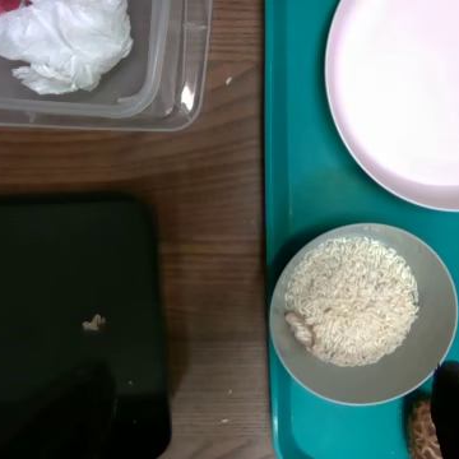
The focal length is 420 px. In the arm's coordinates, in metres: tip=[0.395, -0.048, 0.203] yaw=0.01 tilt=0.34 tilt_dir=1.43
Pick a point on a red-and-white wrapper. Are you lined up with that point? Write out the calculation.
Red-and-white wrapper: at (45, 31)
Where the gripper would land: (259, 244)
Offset right in the image ≈ -0.123 m
Offset up in the image ≈ 0.128 m
Image right, in the arm's axes = (cos(yaw), sin(yaw)) = (cos(0.01), sin(0.01)) = (1.000, 0.010)
Image up, in the arm's axes = (-sin(yaw), cos(yaw)) = (-0.010, 1.000)
Move = offset right × image right + offset up × image up = -0.123 × (1.000, 0.010) + 0.128 × (-0.010, 1.000) = (-0.124, 0.127) m
Goal = tip + move = (0.395, -0.048) + (-0.124, 0.127) = (0.271, 0.079) m
Distance to move = √((-0.124)² + 0.127²) = 0.177 m
Lined up (within 0.02 m)? 0.177 ≥ 0.02, so no
